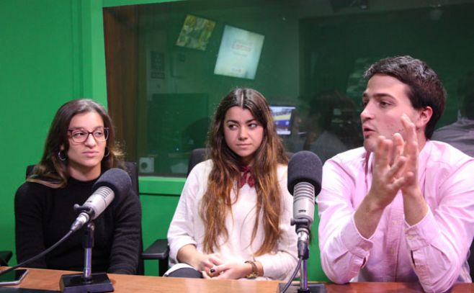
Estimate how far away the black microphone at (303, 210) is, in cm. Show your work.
Opposite edges: (305, 150), (305, 250)
True span parallel to the image plane ~ 24.6 cm
Span in pixels = 250 - 150 = 100 px
Focal length ~ 520 px
Depth = focal length * true span / span in pixels = 520 * 24.6 / 100 = 127.9 cm
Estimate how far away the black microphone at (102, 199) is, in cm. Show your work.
Opposite edges: (70, 230), (127, 172)
True span parallel to the image plane ~ 22.8 cm
Span in pixels = sqrt((127 - 70)**2 + (230 - 172)**2) = 81 px
Depth = focal length * true span / span in pixels = 520 * 22.8 / 81 = 146.4 cm
